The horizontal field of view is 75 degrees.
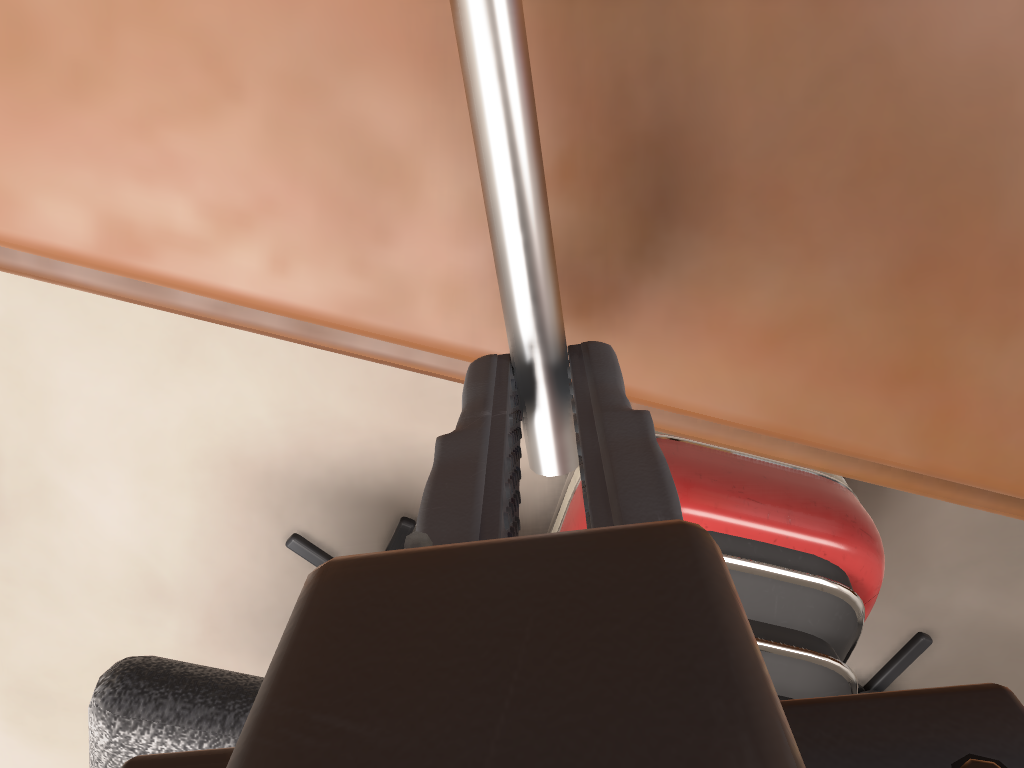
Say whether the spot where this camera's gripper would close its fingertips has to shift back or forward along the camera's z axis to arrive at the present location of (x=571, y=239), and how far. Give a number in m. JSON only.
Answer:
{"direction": "forward", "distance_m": 0.029}

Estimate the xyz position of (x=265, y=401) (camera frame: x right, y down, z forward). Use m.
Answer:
(-0.400, 0.028, 1.087)

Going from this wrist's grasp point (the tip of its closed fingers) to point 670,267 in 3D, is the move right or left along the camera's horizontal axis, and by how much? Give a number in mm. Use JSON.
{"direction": "right", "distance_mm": 40}

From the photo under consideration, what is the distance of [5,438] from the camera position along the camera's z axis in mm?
1128

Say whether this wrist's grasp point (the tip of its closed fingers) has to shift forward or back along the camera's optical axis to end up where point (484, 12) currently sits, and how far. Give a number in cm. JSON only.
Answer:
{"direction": "back", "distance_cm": 4.4}

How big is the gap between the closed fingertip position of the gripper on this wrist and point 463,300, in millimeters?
51

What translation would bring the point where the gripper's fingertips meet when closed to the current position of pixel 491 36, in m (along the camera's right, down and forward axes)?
(-0.012, -0.064, -0.043)

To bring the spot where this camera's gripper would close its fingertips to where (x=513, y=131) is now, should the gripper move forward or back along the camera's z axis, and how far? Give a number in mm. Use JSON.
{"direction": "back", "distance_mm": 35}

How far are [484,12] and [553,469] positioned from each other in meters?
0.10

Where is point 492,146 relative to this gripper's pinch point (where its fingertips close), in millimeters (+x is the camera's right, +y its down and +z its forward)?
(-12, -46, -33)

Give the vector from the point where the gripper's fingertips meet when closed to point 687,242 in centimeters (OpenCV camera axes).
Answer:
(4.4, -4.0, 2.9)

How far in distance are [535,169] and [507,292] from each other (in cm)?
2.7

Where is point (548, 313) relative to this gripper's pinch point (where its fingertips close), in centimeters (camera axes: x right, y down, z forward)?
(0.0, -1.5, -1.7)

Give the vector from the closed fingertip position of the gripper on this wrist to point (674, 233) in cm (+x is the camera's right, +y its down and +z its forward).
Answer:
(4.0, -4.3, 2.8)

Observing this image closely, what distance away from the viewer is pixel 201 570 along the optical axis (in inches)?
49.05

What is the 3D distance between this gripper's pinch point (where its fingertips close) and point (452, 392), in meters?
0.91

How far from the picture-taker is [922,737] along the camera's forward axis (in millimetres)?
54

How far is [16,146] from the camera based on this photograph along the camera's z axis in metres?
0.19

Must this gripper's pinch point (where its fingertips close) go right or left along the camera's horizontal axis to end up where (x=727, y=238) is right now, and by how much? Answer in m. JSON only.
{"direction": "right", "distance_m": 0.055}
